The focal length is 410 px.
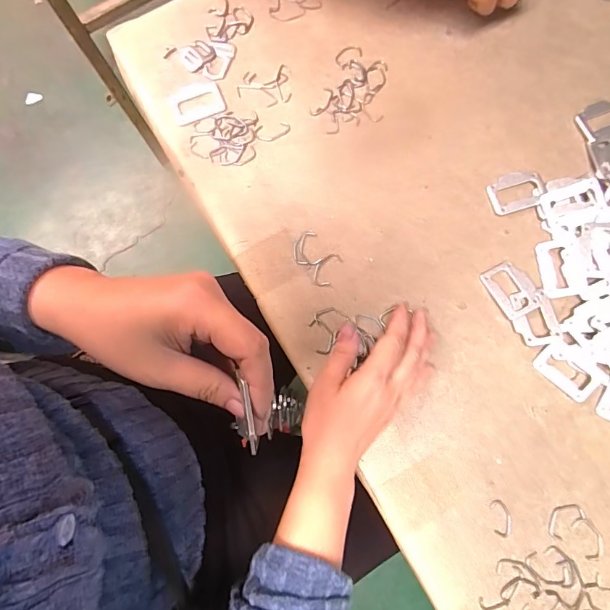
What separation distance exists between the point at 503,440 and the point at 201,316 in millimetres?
297

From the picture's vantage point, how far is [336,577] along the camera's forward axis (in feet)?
0.884

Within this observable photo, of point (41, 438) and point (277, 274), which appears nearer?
point (41, 438)

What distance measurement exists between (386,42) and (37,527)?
49.2 centimetres

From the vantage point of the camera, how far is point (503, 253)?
39.4cm

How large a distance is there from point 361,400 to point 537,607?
0.234 metres

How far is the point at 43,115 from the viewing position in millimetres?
1298

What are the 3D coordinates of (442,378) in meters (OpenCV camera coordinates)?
(0.124, 0.066, 0.374)

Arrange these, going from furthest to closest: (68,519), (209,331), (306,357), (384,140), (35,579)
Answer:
(384,140) > (306,357) > (209,331) > (68,519) > (35,579)

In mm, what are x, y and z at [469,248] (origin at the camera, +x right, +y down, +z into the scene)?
(158, -54, 396)

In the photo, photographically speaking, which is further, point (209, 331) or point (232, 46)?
point (232, 46)

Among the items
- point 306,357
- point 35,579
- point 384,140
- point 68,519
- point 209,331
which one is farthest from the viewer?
point 384,140

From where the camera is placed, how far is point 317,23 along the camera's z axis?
44.0 centimetres

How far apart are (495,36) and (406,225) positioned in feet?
0.765

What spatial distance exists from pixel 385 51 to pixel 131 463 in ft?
1.486

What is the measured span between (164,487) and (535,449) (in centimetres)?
30.9

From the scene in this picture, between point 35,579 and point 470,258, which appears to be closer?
point 35,579

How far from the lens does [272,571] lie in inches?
10.40

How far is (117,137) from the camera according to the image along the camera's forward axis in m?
1.266

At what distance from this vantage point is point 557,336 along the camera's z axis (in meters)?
0.373

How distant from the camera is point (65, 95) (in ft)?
4.249

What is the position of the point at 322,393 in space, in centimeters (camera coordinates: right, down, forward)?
(1.3, 6.8, 32.0)

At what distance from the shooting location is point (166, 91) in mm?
423
